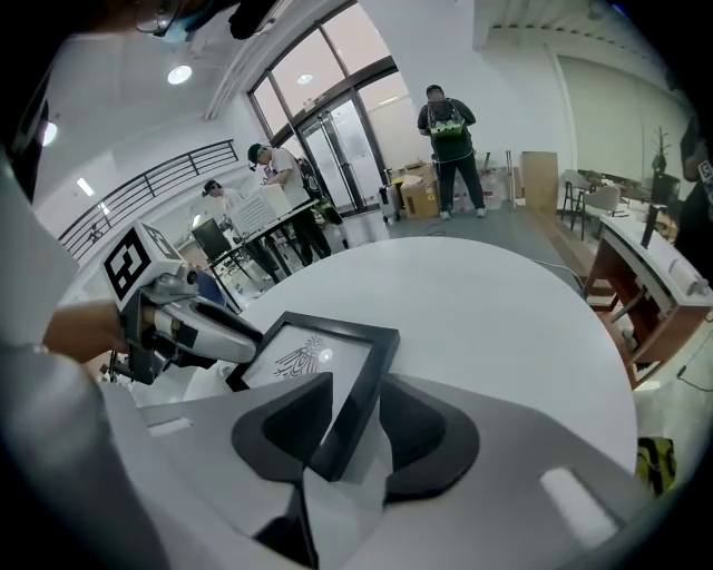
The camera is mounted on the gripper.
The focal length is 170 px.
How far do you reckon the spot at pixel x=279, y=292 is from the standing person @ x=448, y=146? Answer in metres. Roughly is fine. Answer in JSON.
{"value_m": 2.1}
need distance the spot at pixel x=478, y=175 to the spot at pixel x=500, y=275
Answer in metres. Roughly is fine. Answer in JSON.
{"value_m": 2.2}
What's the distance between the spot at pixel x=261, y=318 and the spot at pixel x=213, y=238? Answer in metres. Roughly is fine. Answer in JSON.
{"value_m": 2.5}
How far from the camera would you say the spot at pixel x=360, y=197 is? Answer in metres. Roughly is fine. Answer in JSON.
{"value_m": 3.5}
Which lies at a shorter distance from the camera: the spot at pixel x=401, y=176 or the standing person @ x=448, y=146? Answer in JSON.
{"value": "standing person @ x=448, y=146"}
